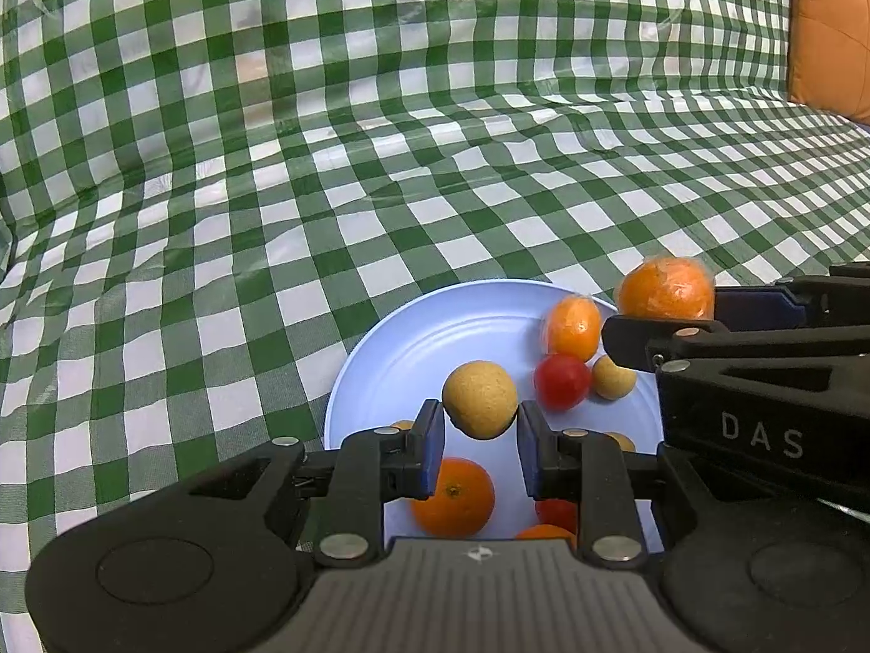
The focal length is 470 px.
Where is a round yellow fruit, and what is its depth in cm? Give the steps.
Position in the image: (480, 398)
Opposite edges: (463, 363), (499, 435)
Apparent span = √((499 − 463)² + (435 − 363)²) = 80 px
True span ≈ 2.7 cm
Distance = focal length × true span / apparent span = 470 × 2.7 / 80 = 15.9 cm
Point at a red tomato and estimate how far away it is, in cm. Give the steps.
Position in the image: (561, 381)
Opposite edges: (534, 383), (592, 383)
Apparent span = 592 − 534 = 58 px
True span ≈ 3.2 cm
Distance = focal length × true span / apparent span = 470 × 3.2 / 58 = 25.9 cm
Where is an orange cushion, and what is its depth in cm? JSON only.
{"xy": [838, 38], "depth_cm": 69.4}
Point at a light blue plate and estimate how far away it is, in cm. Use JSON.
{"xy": [384, 356], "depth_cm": 25.7}
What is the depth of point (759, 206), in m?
0.434
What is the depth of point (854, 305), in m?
0.120
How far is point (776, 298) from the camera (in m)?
0.145
